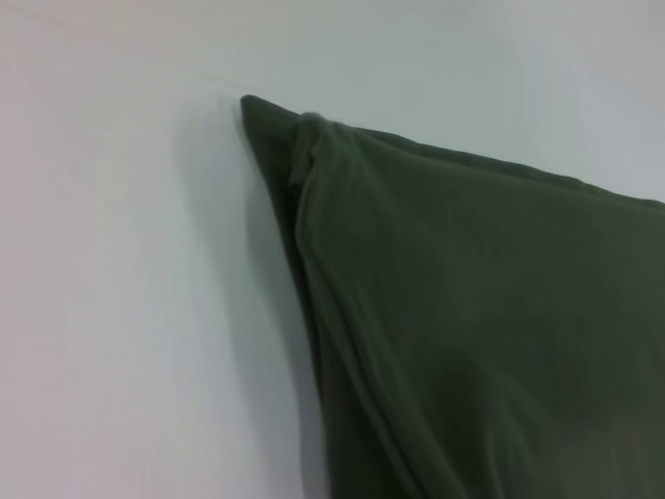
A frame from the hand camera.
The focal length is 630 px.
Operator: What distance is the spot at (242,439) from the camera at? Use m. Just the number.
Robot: 0.20
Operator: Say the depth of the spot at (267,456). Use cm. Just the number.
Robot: 20
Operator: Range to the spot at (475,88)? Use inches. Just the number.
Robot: 17
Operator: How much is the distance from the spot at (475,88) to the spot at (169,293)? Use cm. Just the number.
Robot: 30
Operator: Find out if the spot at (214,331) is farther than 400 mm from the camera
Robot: nope
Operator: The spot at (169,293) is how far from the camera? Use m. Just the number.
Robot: 0.21
